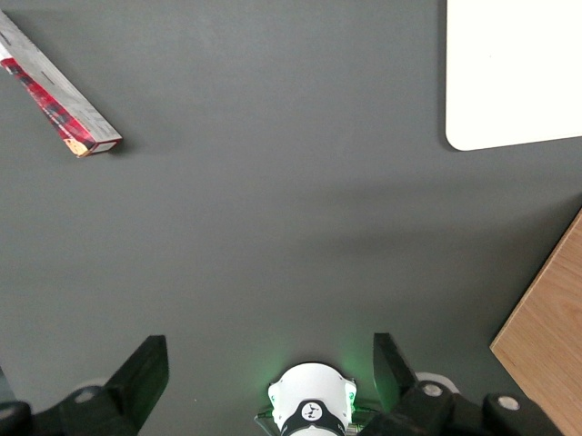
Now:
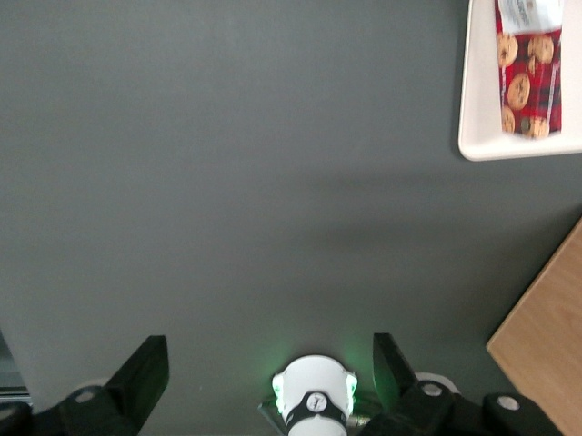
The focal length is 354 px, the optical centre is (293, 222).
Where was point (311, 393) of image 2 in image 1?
[306, 403]
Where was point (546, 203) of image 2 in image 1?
[543, 194]
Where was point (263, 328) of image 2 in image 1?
[256, 335]
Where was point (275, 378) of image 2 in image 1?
[271, 387]
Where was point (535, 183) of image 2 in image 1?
[530, 172]
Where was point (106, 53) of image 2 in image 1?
[82, 58]
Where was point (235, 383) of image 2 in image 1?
[231, 394]
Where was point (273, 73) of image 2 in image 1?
[250, 70]
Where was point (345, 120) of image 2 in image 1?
[326, 115]
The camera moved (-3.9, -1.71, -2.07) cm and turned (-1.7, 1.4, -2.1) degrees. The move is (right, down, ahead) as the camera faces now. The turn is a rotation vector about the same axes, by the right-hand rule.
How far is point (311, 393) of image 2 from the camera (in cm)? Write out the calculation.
Same point in image 1: (306, 403)
Lens distortion: small
Corrected for the turn = (306, 403) rotated by (1.7, -1.4, 2.1) degrees = (291, 390)
Shift in x = 291 − 311 = -20 px
Pixels from centre = 291 − 293 = -2 px
Depth = (focal length × move right − pixels from centre × move ahead) / shift = (354 × (-3.9) − (-2) × (-2.07)) / (-20) = (-1380.6 − 4.14) / (-20) = -1384.74 / (-20) = 69.2 cm
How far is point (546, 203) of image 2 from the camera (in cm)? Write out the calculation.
Same point in image 1: (543, 194)
Lens distortion: small
Corrected for the turn = (543, 194) rotated by (1.7, -1.4, 2.1) degrees = (532, 193)
Shift in x = 532 − 546 = -14 px
Pixels from centre = 532 − 293 = 239 px
Depth = (focal length × move right − pixels from centre × move ahead) / shift = (354 × (-3.9) − 239 × (-2.07)) / (-14) = (-1380.6 − (-494.73)) / (-14) = -885.87 / (-14) = 63.3 cm
